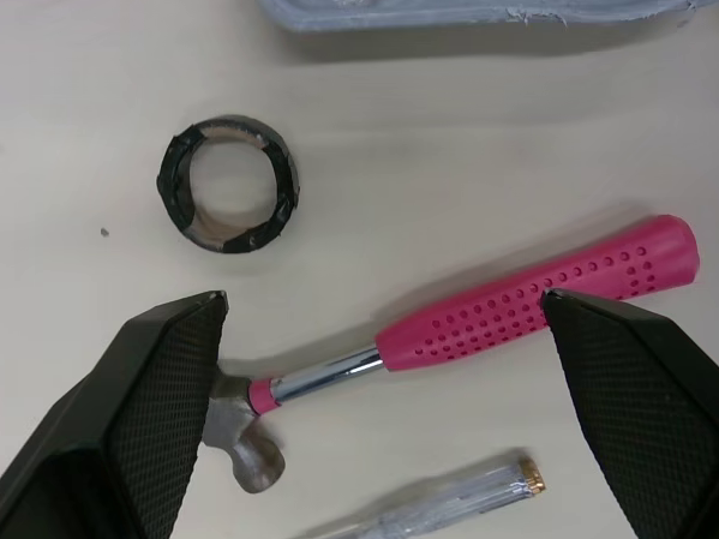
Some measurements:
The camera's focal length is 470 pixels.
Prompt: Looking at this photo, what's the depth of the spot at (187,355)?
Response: about 3.2 in

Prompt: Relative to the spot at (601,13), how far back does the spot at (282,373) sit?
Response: about 2.6 in

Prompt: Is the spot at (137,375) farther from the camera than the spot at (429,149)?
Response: nope

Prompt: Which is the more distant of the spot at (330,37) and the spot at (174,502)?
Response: the spot at (330,37)

